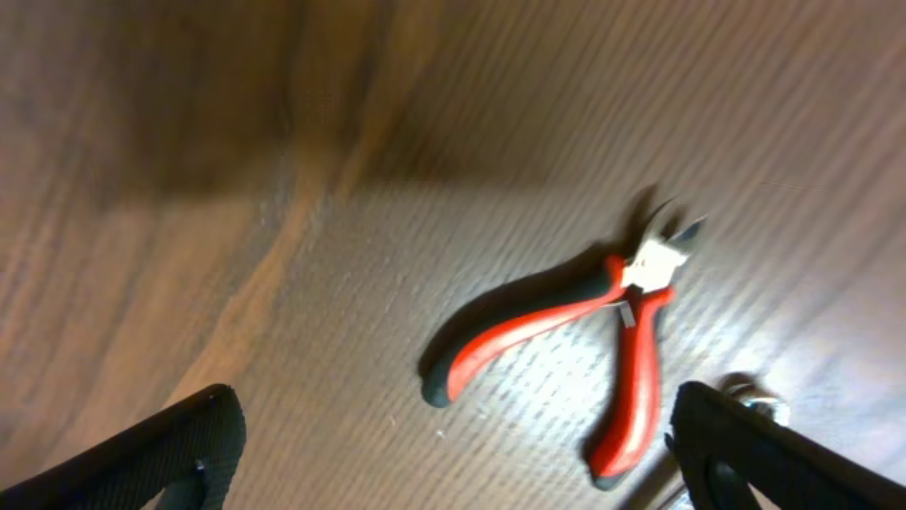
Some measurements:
Input: what's the forward distance to the pliers from the fingertips along the gripper's axis
Reply in plain English.
Output: The pliers: 6.2 cm.
Input: Lateral offset, tool tip to the pliers? Reply in plain English.
Output: It comes to 6.0 cm right.
